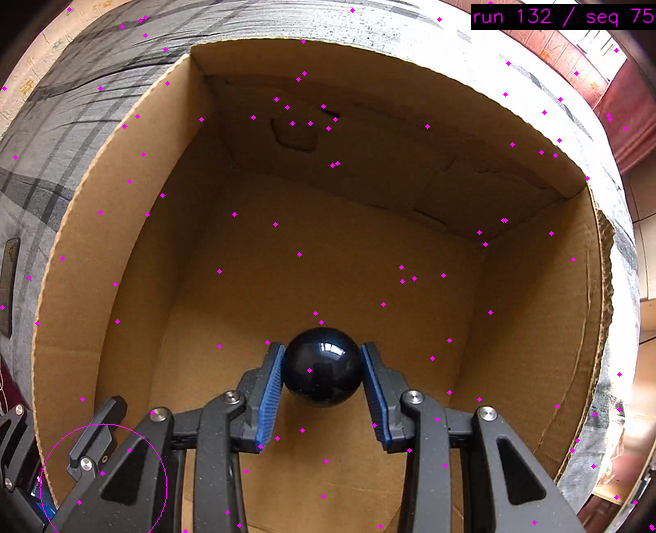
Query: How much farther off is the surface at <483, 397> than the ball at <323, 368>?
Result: about 2.1 centimeters
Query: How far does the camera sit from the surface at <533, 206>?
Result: about 10.6 centimeters
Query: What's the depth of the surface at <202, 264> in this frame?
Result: about 16.2 centimeters
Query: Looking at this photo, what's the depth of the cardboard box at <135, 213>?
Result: about 8.8 centimeters
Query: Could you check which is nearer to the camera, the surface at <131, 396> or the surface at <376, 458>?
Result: the surface at <131, 396>
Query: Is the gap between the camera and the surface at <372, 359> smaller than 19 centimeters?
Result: yes
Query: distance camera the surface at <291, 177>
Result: about 17.0 centimeters
